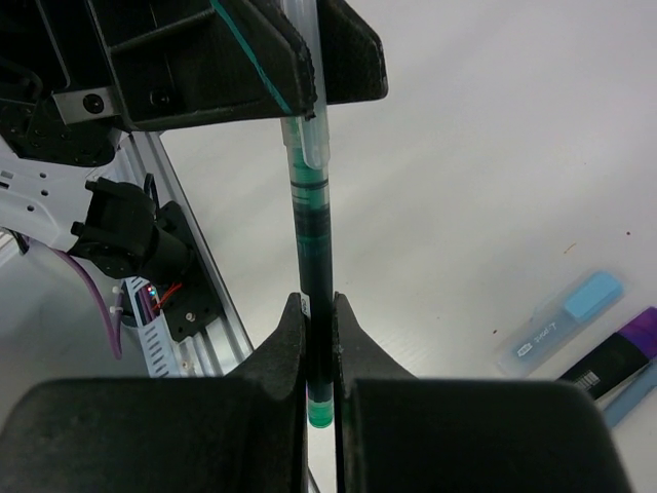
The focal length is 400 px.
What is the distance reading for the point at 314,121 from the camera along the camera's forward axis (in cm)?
9.1

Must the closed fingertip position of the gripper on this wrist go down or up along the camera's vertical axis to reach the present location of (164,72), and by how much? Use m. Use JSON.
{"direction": "up", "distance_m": 0.070}

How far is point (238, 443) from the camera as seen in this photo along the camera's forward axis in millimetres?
36

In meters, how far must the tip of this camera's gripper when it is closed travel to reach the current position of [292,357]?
0.06

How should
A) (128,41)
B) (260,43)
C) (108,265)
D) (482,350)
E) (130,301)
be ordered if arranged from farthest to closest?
(130,301) → (108,265) → (482,350) → (128,41) → (260,43)

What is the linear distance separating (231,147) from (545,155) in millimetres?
397

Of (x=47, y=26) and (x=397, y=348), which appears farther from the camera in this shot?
(x=397, y=348)

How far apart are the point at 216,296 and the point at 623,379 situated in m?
0.39

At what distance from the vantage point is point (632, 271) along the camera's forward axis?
321 mm

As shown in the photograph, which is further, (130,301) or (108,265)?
(130,301)

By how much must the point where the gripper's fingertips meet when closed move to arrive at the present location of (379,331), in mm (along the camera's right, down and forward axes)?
(52, 59, 236)

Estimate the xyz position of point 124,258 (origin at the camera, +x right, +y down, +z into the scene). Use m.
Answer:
(-0.207, 0.011, 0.409)

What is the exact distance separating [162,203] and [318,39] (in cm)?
55.0

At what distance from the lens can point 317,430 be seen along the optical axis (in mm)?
373

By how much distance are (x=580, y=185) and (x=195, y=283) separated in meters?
0.42

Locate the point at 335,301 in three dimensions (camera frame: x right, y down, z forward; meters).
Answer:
(0.003, 0.018, 0.134)

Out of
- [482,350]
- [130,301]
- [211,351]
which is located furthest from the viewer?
[130,301]

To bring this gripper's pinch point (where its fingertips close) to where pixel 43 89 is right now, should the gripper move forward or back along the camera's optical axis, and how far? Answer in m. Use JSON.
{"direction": "forward", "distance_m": 0.055}

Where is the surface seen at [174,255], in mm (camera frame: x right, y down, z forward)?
(-180, 9, 474)

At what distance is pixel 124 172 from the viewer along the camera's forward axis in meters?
0.65

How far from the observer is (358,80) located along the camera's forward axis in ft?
0.28

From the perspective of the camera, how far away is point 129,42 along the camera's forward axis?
0.352 feet

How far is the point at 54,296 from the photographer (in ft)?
1.96

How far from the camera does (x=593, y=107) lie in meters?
0.39

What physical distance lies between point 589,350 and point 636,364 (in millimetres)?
31

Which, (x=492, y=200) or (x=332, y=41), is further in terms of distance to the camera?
(x=492, y=200)

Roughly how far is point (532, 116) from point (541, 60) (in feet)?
0.24
